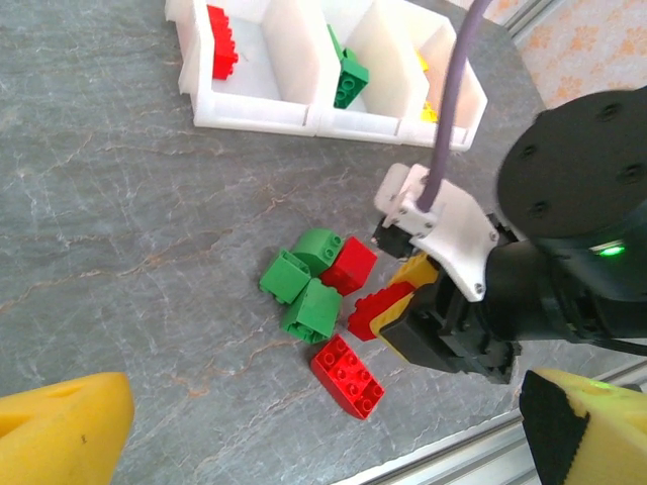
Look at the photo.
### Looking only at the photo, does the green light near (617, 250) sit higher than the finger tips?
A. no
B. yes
B. yes

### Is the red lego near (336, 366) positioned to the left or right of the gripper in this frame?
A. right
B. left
A. right

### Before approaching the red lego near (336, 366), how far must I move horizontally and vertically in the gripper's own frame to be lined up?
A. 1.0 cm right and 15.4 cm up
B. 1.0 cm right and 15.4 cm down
B. 1.0 cm right and 15.4 cm down

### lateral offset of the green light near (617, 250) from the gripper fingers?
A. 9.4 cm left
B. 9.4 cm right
B. 9.4 cm right

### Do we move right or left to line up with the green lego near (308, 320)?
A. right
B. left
B. left

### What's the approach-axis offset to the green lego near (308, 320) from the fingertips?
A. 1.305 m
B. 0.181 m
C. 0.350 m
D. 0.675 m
B. 0.181 m

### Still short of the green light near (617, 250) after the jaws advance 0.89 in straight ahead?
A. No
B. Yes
B. Yes

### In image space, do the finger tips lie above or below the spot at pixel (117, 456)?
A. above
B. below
A. above

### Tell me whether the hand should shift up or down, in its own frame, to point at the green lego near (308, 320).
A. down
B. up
A. down

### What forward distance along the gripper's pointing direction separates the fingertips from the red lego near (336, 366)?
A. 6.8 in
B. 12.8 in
A. 6.8 in

